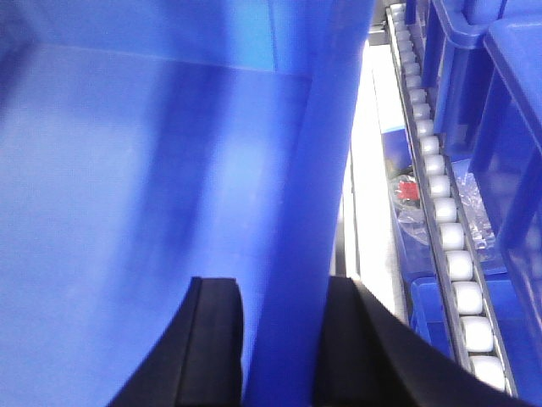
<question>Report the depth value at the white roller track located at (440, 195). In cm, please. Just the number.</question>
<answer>48.8</answer>
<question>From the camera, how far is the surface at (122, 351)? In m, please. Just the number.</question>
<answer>0.261</answer>
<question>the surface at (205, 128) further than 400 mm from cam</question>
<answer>No</answer>
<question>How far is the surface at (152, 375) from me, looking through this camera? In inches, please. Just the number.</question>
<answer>2.9</answer>
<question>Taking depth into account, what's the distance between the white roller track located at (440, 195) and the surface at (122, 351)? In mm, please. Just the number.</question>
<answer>380</answer>
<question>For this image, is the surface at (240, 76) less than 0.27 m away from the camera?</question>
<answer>No</answer>
